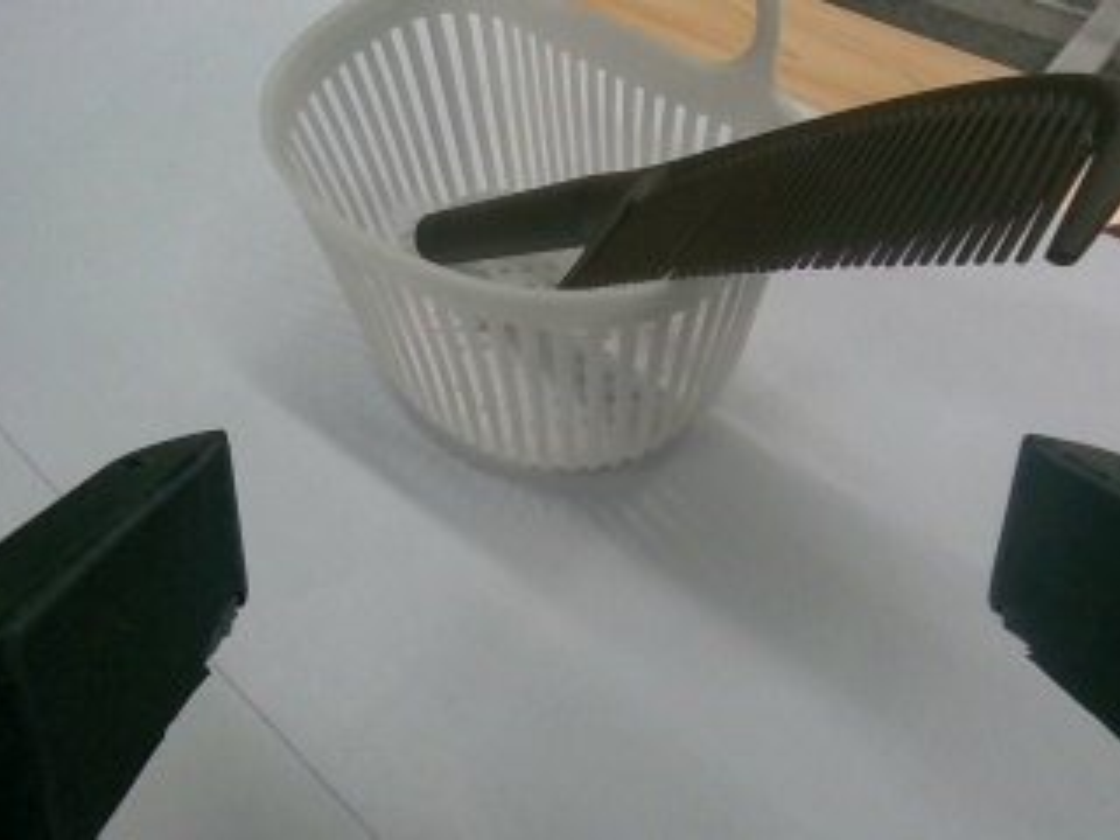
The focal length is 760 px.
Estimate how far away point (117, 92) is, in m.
0.352
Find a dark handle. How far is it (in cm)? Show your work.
Pixel: (554, 218)
Endpoints: (524, 194), (537, 249)
Size in the image = sqrt((537 - 524)^2 + (249 - 194)^2) = 57 px
Real size ≈ 1.6 cm
Depth = focal length * real size / size in the image = 760 * 1.6 / 57 = 21.3 cm
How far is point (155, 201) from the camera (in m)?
0.314
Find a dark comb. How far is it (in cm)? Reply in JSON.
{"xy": [925, 180], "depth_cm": 12.4}
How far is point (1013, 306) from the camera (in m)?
0.256
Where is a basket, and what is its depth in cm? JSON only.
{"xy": [446, 103], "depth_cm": 24.9}
